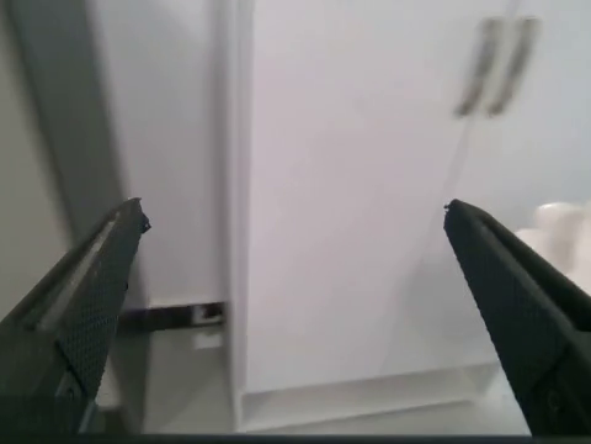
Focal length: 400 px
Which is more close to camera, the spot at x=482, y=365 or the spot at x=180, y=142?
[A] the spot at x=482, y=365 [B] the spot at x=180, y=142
[B]
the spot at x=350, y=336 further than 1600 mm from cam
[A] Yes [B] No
[B]
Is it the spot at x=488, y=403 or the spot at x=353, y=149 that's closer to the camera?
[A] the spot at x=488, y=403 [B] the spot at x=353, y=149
[B]
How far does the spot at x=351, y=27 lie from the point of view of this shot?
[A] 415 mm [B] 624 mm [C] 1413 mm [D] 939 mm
[A]
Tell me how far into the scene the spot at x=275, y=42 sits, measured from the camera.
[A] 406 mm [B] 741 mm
[A]
